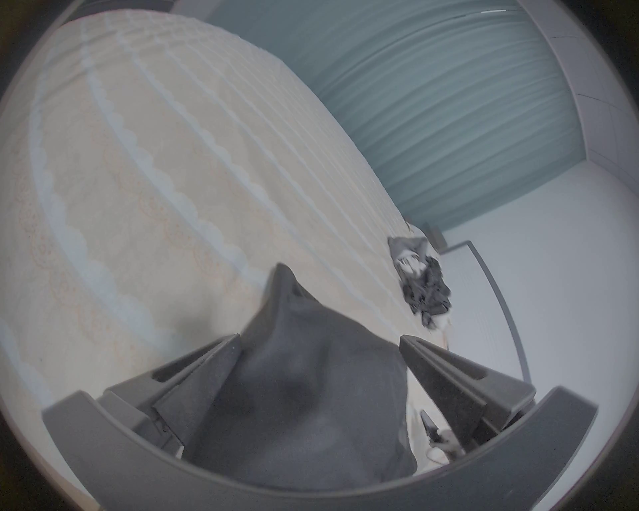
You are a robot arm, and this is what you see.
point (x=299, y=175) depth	0.257 metres.
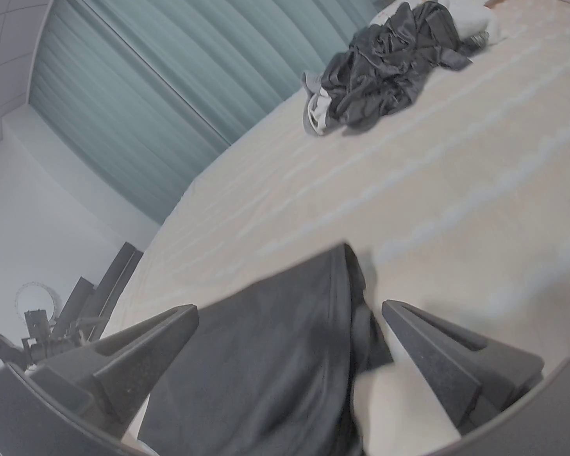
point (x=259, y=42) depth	1.032 metres.
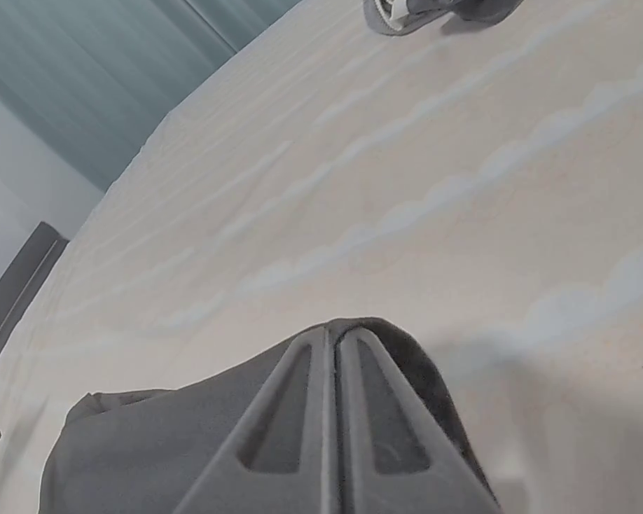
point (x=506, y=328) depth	0.119 metres.
